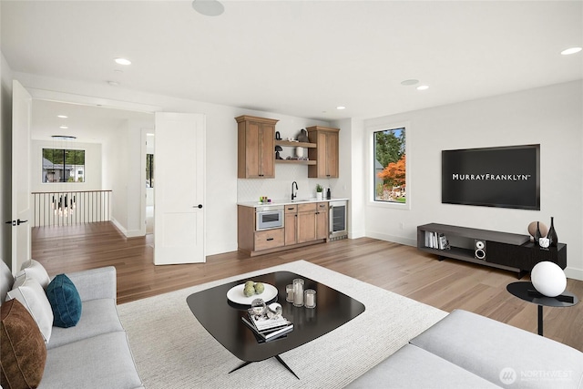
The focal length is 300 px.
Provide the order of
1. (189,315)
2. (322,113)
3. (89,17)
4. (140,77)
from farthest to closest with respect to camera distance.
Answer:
(322,113)
(140,77)
(189,315)
(89,17)

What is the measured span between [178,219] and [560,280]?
14.8 feet

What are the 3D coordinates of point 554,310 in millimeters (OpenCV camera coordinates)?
(2665, 1173, 3039)

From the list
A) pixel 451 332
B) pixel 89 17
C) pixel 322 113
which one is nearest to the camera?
pixel 451 332

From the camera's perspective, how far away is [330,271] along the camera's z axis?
14.3ft

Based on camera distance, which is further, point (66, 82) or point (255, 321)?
point (66, 82)

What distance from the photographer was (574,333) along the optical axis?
2.59m

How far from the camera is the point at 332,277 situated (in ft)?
13.3

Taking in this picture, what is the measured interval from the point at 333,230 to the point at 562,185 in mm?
3727

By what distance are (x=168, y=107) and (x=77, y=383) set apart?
4213 mm

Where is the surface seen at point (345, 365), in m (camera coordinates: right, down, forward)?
(0.39, 1.25, 2.18)

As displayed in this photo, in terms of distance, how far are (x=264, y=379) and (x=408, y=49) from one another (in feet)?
10.3

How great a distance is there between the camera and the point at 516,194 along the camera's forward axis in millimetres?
4500

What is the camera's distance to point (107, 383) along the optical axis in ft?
4.47

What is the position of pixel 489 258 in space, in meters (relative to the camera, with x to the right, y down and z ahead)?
(2.86, 0.92, 4.33)

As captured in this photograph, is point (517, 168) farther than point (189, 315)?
Yes

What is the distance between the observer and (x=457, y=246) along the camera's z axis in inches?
201

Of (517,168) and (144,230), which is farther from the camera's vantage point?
(144,230)

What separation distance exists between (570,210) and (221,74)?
492 cm

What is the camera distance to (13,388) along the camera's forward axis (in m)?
1.26

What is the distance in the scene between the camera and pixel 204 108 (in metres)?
5.12

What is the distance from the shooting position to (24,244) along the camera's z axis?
3.27 meters

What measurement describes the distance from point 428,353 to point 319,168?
16.7 ft
